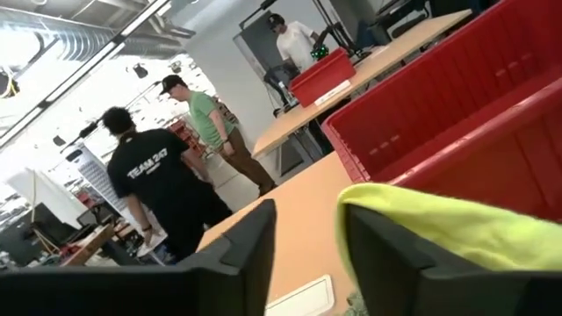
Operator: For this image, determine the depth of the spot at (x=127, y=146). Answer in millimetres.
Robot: 1896 mm.
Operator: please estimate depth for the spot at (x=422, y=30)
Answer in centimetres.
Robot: 226.0 cm.
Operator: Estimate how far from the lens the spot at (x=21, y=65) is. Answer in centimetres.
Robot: 321.3 cm.
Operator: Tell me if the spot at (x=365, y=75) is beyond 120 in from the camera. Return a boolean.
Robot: False
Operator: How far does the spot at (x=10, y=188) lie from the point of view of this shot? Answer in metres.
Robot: 3.259 m.
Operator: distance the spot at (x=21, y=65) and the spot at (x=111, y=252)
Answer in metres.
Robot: 2.847 m.
